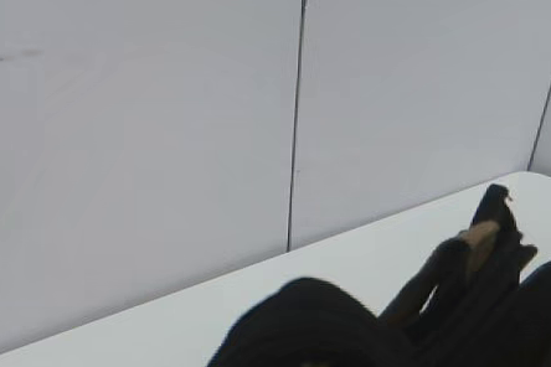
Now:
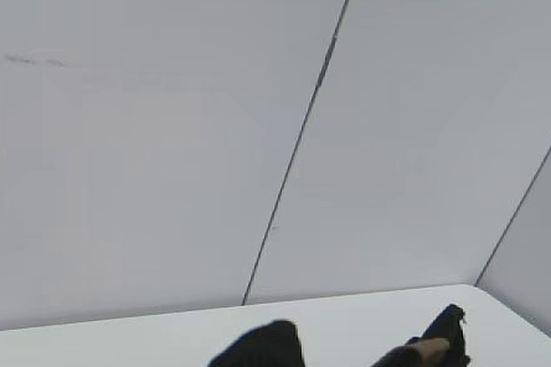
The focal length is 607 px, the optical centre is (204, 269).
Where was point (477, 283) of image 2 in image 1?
[529, 167]
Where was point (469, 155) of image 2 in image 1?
[486, 34]
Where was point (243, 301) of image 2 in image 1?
[288, 247]
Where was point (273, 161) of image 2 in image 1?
[279, 96]
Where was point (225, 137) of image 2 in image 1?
[222, 84]
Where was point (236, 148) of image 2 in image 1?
[236, 92]
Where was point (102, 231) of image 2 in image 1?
[125, 213]
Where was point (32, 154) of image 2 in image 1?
[35, 153]
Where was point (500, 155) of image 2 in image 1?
[520, 25]
